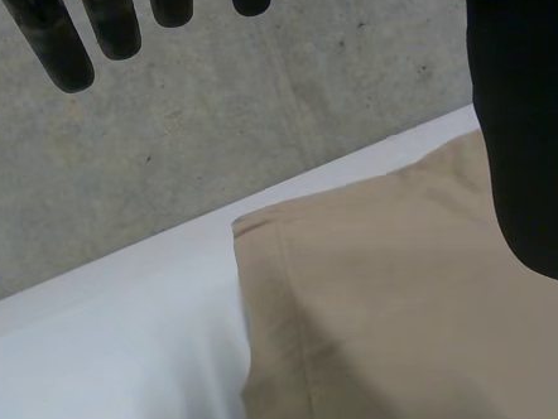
The distance from the surface at (354, 48) to the surface at (119, 189) is 0.381 meters.
Relative to the camera, the surface at (272, 9) sits at a depth of 0.661 meters.
The distance between the camera and the surface at (94, 111) comes out to 0.624 meters.
Relative to the camera, the surface at (22, 328) sits at a depth of 0.484 meters.
The surface at (94, 111) lies at a distance from the surface at (22, 112) of about 0.085 meters.
A straight line from the surface at (256, 144) to the surface at (272, 9) would be 0.183 meters long.
